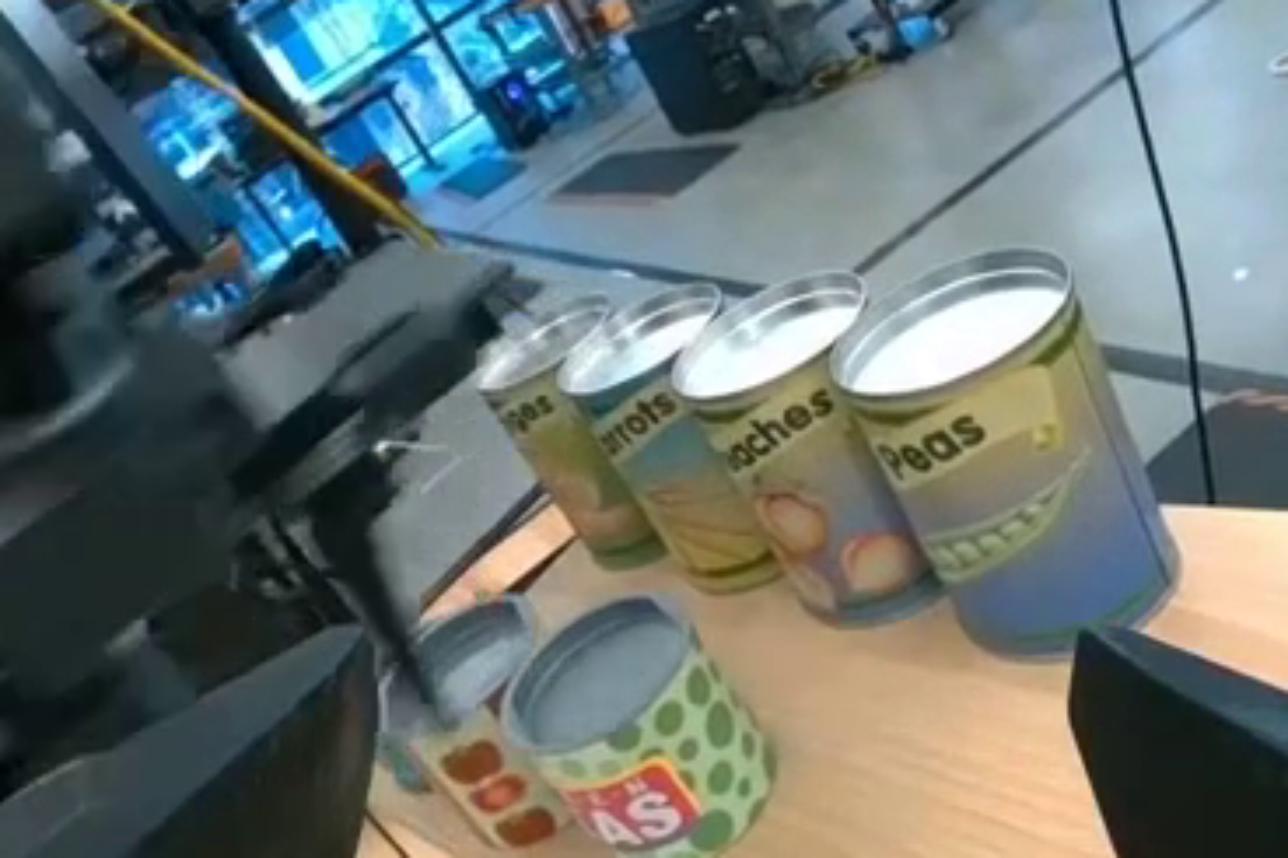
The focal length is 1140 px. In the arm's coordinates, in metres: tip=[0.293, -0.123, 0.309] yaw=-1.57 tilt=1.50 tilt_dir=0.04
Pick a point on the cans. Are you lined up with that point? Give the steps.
Cans: pixel (995, 467)
Where the gripper would land, going straight down: below the picture
Gap right in the picture ≈ 0.043 m
Gap up in the picture ≈ 0.176 m
Picture right, in the arm's axes = (cos(yaw), sin(yaw)) = (cos(-1.57), sin(-1.57)) = (0.001, -1.000)
Picture up, in the arm's axes = (-sin(yaw), cos(yaw)) = (1.000, 0.001)
Move = gap right · picture right + gap up · picture up = 0.043 · (0.001, -1.000) + 0.176 · (1.000, 0.001) = (0.176, -0.043) m
New position = tip + move = (0.293, -0.123) + (0.176, -0.043) = (0.469, -0.166) m
Distance to move = √(0.176² + (-0.043)²) = 0.181 m
Lined up (within 0.02 m)? 0.181 ≥ 0.02, so no
